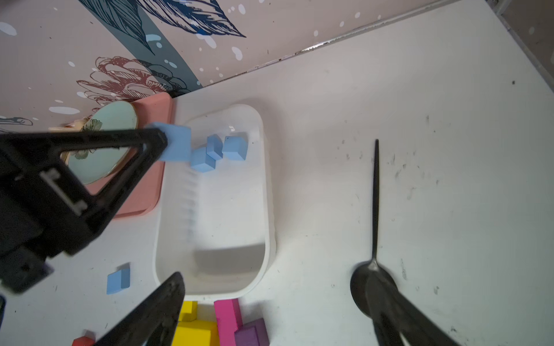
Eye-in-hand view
Question: Give the along-axis distance from the fingertip plane to the white tray near (216, 231).
(1) 0.175 meters
(2) 0.114 meters
Answer: 1

Question: Need to know: does aligning with the black spoon near (370, 265) require a leftward move of the jaws?
(1) No
(2) Yes
Answer: 1

Question: Forward distance along the gripper's axis, fingertips to the black spoon near (370, 265)?
(1) 0.141 meters
(2) 0.100 meters
(3) 0.070 meters
(4) 0.050 meters
Answer: 2

Question: Which side of the fingers is the sky-blue wooden block near (120, 278) on, and how far over?
(1) 0.260 meters right
(2) 0.260 meters left
Answer: 2

Question: Does the white tray near (216, 231) lie on the left-hand or right-hand side of the gripper?
(1) right
(2) left
Answer: 2

Question: Question for the scene: gripper goes 0.13 meters ahead in its facing direction — is the narrow blue block near (235, 146) still beyond it?
(1) No
(2) Yes
Answer: 2

Question: How far left or right of the fingertips is the narrow blue block near (235, 146)?
(1) 0.067 meters left
(2) 0.067 meters right
Answer: 1

